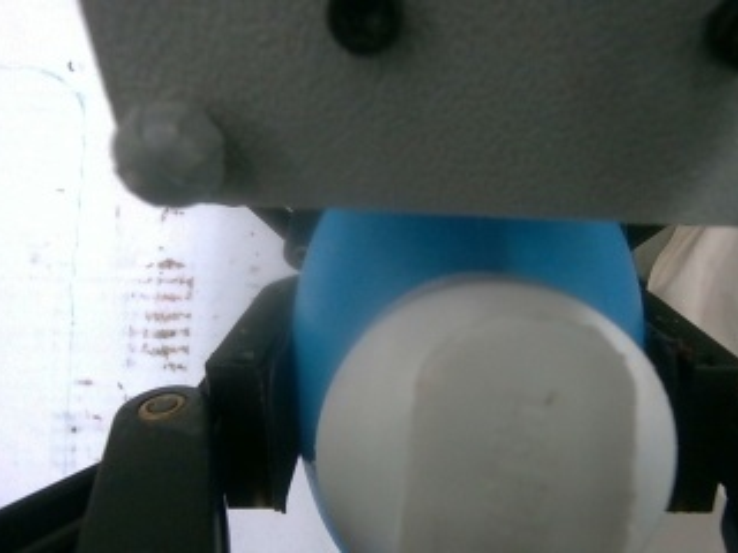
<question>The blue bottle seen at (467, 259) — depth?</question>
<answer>2.8 in</answer>
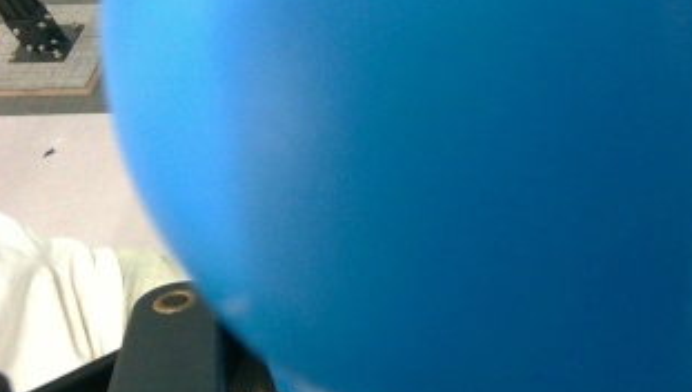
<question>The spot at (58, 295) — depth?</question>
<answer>15.8 in</answer>
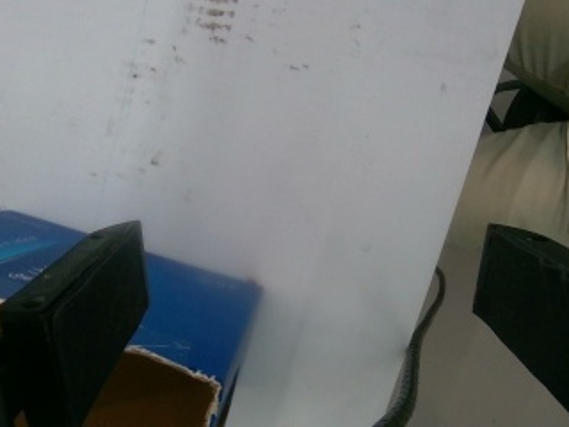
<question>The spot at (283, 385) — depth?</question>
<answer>13.5 in</answer>
